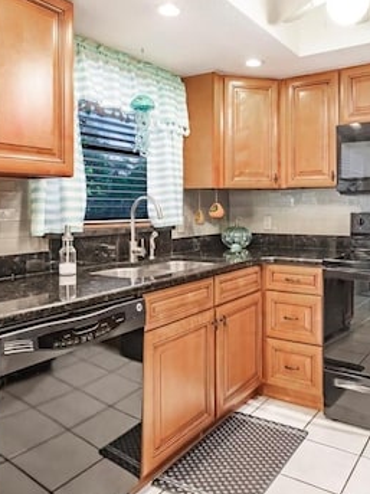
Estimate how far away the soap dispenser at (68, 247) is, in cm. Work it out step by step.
Edge pixels: (67, 225), (67, 276)
Actual size ≈ 25.4 cm
Apparent size = 276 - 225 = 51 px
Focal length ≈ 430 px
Distance = focal length × actual size / apparent size = 430 × 25.4 / 51 = 214.2 cm
